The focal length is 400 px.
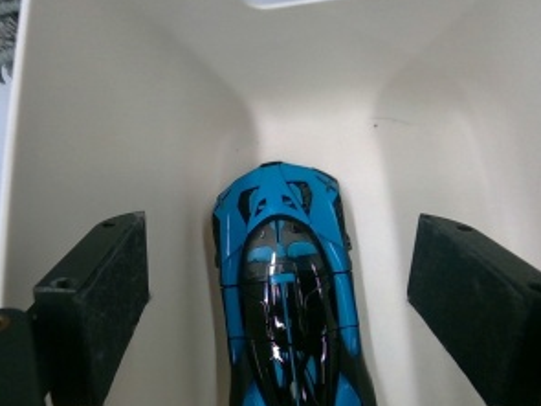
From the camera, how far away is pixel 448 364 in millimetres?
207

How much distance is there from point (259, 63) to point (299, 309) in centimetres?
12.4

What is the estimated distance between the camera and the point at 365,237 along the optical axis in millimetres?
224

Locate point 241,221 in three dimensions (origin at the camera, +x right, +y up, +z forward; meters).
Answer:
(-0.015, -0.009, 0.200)

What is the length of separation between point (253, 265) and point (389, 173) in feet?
0.319

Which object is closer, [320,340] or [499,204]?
[320,340]

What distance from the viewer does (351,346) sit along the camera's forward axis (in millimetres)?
181

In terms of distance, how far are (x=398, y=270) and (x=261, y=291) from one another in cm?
8.0

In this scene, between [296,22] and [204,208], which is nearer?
[296,22]

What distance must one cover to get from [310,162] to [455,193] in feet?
0.264

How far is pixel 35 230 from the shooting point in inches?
3.55

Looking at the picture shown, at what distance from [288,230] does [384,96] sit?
0.349ft

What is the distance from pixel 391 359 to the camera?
21.0cm

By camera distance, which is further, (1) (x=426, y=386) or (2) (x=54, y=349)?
(1) (x=426, y=386)

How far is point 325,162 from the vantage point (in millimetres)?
235

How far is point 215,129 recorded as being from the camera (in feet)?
0.753

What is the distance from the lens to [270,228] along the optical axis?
0.637ft

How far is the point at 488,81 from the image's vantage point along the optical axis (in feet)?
0.727

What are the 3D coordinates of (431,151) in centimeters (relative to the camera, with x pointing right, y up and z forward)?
(9.0, 2.9, 23.2)

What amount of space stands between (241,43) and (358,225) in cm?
11.4

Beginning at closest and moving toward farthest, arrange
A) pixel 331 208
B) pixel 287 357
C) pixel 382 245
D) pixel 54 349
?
1. pixel 54 349
2. pixel 287 357
3. pixel 331 208
4. pixel 382 245

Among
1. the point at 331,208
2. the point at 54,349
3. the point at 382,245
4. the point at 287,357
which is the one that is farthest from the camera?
the point at 382,245

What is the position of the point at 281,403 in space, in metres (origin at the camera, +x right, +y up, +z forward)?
(0.005, -0.088, 0.174)
